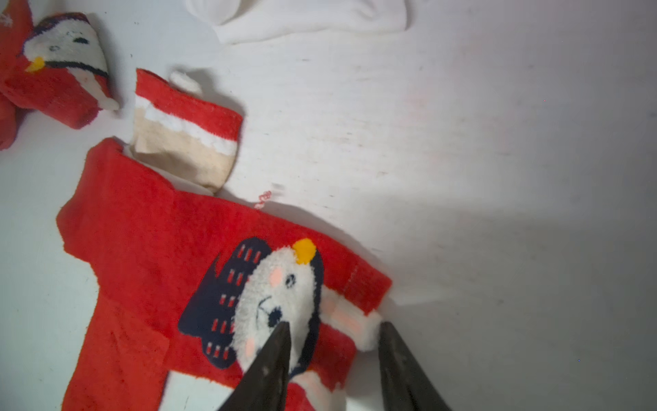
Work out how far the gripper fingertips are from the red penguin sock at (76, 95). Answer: Approx. 20.7 cm.
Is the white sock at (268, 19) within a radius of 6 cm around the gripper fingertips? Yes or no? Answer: No.
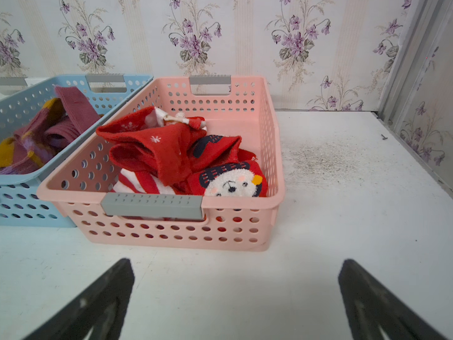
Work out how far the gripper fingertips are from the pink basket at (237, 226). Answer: Approx. 9.0 cm.
